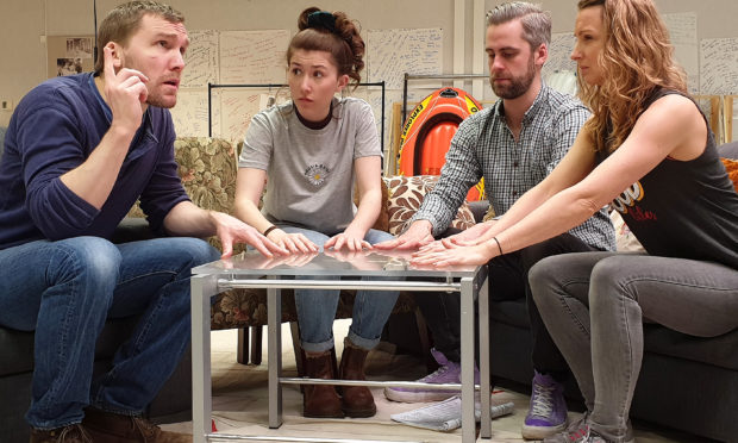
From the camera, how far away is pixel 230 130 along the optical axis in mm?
7035

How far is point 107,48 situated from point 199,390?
0.85 metres

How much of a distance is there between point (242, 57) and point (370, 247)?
5.33 m

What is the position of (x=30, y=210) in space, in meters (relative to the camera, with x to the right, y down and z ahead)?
(-0.70, -0.02, 1.69)

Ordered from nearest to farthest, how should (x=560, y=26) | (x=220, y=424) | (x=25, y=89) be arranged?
(x=220, y=424) → (x=560, y=26) → (x=25, y=89)

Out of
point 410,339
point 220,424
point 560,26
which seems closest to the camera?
point 220,424

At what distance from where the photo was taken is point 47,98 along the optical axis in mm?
1780

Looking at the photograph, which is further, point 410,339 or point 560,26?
point 560,26

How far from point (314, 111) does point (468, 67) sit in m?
4.47

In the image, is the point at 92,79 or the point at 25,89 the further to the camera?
the point at 25,89

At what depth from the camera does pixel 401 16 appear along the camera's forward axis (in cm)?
671

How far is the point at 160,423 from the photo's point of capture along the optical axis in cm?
213

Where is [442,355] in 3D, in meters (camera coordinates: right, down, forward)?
(0.22, 0.40, 2.46)

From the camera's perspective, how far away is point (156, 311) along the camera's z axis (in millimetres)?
1825

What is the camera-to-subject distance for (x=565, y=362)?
207 cm

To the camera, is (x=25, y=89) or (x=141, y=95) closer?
(x=141, y=95)

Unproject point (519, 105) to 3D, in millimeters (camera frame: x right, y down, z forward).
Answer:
(440, -339, 2395)

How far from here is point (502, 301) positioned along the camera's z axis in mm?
2385

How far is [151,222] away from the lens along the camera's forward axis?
83.0 inches

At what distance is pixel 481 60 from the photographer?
6.61 meters

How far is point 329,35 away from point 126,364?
1091mm

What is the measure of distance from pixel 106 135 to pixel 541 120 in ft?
4.08

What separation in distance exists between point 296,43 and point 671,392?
4.44ft
